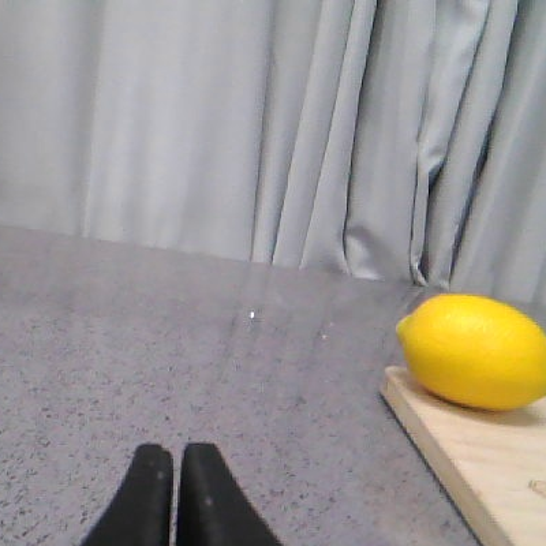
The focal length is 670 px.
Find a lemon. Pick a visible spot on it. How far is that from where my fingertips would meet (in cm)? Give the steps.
Where the fingertips would meet: at (175, 491), depth ~ 11.6 cm
Lemon: at (475, 351), depth ~ 37.9 cm
Ahead = object depth - fingertip depth = 37.9 - 11.6 = 26.3 cm
Right of the fingertips ~ 16.7 cm
Down from the fingertips ~ -0.4 cm
Distance = sqrt(ahead**2 + right**2 + down**2) = sqrt(26.3**2 + 16.7**2 + (-0.4)**2) = 31.2 cm
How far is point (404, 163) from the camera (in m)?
0.73
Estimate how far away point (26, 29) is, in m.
0.70
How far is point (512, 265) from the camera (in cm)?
79.9
